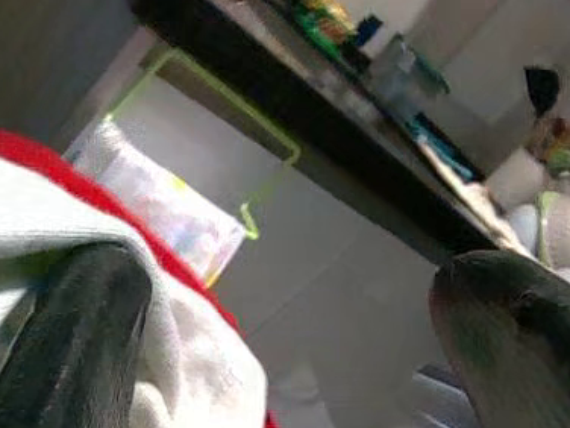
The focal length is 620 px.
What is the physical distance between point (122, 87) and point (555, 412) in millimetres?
474

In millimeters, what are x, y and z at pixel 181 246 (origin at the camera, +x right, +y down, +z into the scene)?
(-90, 28, 516)

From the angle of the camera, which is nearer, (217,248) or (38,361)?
(38,361)

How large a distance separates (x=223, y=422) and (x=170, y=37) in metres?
0.399

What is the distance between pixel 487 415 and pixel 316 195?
1.893ft

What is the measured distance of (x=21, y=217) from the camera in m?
0.081

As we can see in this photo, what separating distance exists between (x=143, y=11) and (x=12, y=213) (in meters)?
0.419

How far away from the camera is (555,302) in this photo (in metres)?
0.076

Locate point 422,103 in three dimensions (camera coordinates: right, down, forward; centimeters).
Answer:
(26.7, -21.7, 124.3)

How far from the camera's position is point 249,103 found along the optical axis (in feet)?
1.819

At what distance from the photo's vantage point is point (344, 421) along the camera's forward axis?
1.005m

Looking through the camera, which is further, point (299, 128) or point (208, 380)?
point (299, 128)

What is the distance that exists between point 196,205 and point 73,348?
0.470 metres

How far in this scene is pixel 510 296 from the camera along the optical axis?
0.269ft

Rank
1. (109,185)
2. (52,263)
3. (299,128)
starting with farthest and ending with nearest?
(299,128) → (109,185) → (52,263)

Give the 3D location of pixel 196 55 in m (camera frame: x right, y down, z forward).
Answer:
(-0.074, -0.130, 0.504)

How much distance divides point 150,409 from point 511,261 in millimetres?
67

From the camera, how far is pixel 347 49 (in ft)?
3.939

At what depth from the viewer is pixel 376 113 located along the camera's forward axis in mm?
1074

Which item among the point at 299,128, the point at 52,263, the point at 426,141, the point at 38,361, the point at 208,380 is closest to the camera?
the point at 38,361

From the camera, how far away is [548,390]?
7.1 centimetres

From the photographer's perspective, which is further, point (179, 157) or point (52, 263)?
point (179, 157)

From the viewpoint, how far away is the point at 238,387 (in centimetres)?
15.8
